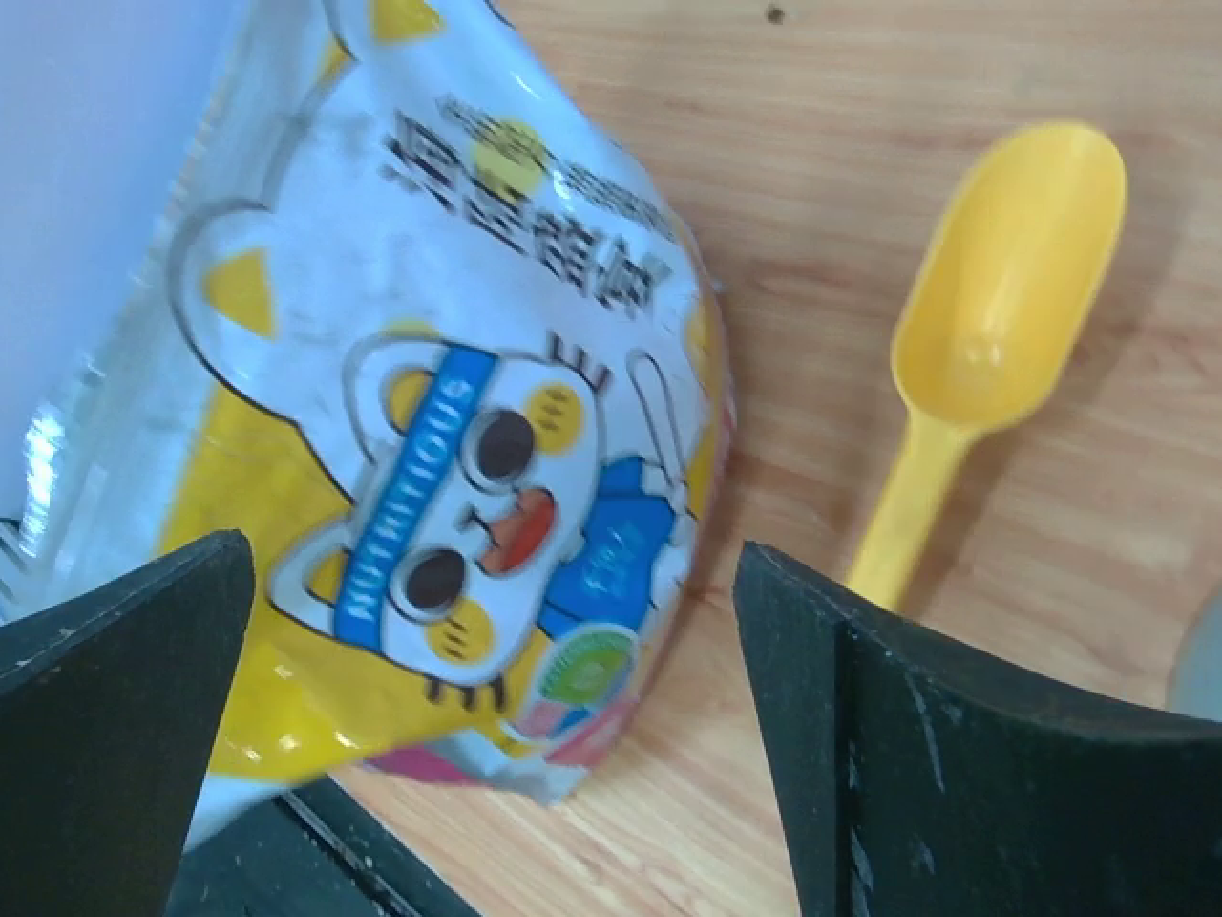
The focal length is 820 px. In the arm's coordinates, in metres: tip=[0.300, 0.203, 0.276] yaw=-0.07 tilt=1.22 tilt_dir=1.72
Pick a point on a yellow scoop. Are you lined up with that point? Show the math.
Yellow scoop: at (1022, 247)
Spot straight below the gripper: (821, 629)
Error right in the picture: about 0.100 m
Error up in the picture: about 0.138 m
Picture right, in the arm's axes = (cos(yaw), sin(yaw)) = (cos(-0.07), sin(-0.07)) = (0.998, -0.070)
Picture up, in the arm's axes = (-sin(yaw), cos(yaw)) = (0.070, 0.998)
Move = error right * picture right + error up * picture up = 0.100 * (0.998, -0.070) + 0.138 * (0.070, 0.998) = (0.109, 0.131) m
Target = tip + move = (0.300, 0.203) + (0.109, 0.131) = (0.409, 0.334) m
Distance to move = sqrt(0.109^2 + 0.131^2) = 0.170 m
Lined up (within 0.02 m)? 0.170 >= 0.02, so no
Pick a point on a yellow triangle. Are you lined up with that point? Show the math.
Yellow triangle: at (235, 281)
Spot straight below the gripper: (821, 629)
Error right in the picture: about -0.077 m
Error up in the picture: about 0.076 m
Picture right, in the arm's axes = (cos(yaw), sin(yaw)) = (cos(-0.07), sin(-0.07)) = (0.998, -0.070)
Picture up, in the arm's axes = (-sin(yaw), cos(yaw)) = (0.070, 0.998)
Move = error right * picture right + error up * picture up = -0.077 * (0.998, -0.070) + 0.076 * (0.070, 0.998) = (-0.072, 0.081) m
Target = tip + move = (0.300, 0.203) + (-0.072, 0.081) = (0.228, 0.284) m
Distance to move = sqrt((-0.072)^2 + 0.081^2) = 0.108 m
Lined up (within 0.02 m)? 0.108 >= 0.02, so no
